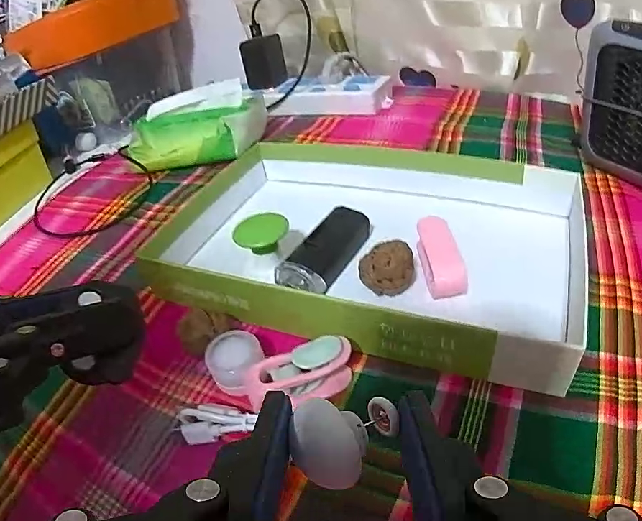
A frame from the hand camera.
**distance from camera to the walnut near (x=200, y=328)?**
approximately 21.3 cm

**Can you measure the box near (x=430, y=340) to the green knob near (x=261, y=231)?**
approximately 11.9 cm

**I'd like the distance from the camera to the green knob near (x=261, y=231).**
approximately 25.3 cm

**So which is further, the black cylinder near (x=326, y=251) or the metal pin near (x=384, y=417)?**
the black cylinder

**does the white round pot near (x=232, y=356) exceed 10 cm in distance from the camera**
yes

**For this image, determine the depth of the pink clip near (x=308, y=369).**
approximately 18.4 cm

